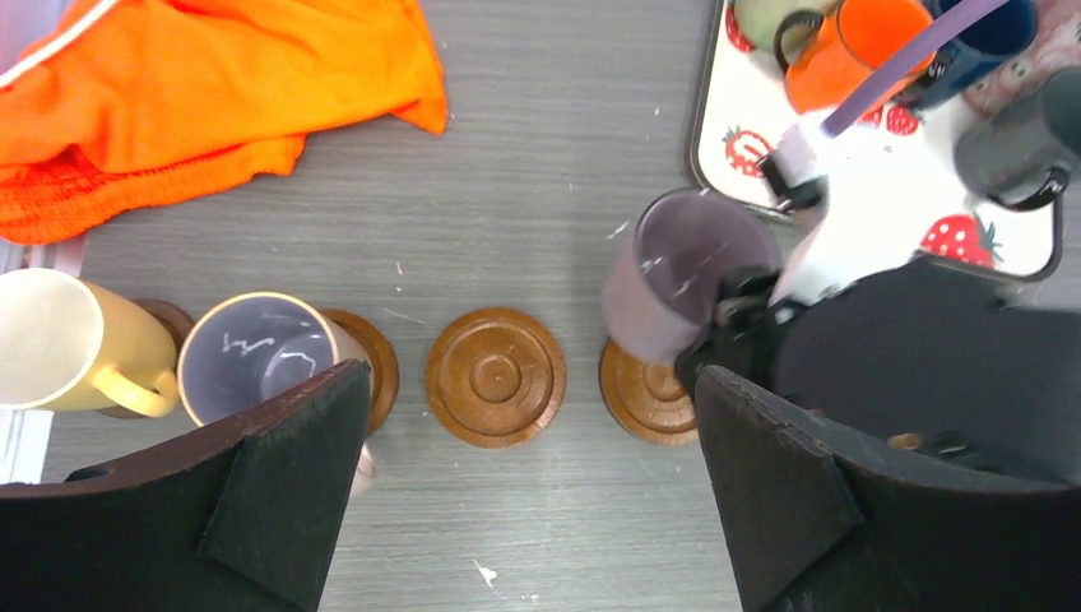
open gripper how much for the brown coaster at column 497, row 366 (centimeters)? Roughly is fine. Maybe 11 centimeters.
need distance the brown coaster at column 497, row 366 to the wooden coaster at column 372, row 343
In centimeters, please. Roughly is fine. Just about 10 centimeters.
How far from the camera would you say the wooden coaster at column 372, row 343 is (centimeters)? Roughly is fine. The camera is 42 centimeters from the wooden coaster at column 372, row 343.
